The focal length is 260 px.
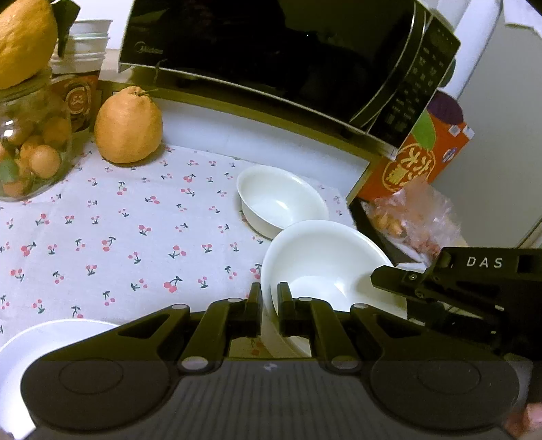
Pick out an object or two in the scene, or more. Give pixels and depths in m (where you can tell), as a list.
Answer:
- red carton (415, 158): 0.564 m
- small white bowl (282, 199): 0.336 m
- large shallow white bowl (323, 257): 0.209 m
- white plate (42, 346)
- large orange fruit (128, 127): 0.244 m
- cherry-print tablecloth (135, 236): 0.222 m

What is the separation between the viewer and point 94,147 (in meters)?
0.278

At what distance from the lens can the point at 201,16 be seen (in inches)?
8.51

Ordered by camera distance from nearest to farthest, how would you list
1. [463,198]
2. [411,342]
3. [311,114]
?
[411,342], [311,114], [463,198]

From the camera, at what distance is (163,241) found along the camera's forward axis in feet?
0.765

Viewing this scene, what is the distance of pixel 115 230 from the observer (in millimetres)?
216

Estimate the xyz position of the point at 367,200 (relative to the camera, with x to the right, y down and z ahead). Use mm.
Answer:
(265, -54, 662)

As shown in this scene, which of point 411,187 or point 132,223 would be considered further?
point 411,187

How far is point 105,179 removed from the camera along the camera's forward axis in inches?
9.90

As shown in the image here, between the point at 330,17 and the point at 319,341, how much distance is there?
1.071ft

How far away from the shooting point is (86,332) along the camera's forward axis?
13.2 cm

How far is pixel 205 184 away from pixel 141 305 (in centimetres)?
18.3

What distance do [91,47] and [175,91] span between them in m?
0.149

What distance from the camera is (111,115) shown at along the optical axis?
0.768 ft

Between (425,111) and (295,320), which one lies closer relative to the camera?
(295,320)

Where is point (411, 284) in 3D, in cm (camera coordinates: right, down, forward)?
(8.8, 4.0, 13.8)

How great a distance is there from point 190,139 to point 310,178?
214 millimetres

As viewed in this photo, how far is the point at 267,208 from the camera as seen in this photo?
0.333 m
